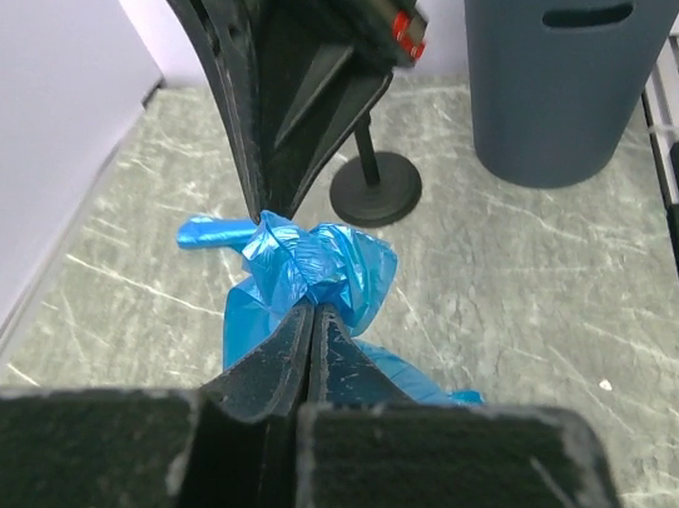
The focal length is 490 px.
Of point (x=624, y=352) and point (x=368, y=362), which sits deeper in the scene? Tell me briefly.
I think point (x=624, y=352).

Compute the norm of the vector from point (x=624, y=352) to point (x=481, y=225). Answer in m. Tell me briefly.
Straight line: 0.185 metres.

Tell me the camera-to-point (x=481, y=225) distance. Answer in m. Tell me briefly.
0.537 metres.

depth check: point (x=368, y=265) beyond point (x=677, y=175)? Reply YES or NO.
NO

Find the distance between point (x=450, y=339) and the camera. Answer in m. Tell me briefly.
It's about 0.474 metres away.

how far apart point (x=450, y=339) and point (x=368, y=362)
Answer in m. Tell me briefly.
They're about 0.395 metres apart.

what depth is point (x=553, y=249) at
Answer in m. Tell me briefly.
Depth: 0.503 metres.

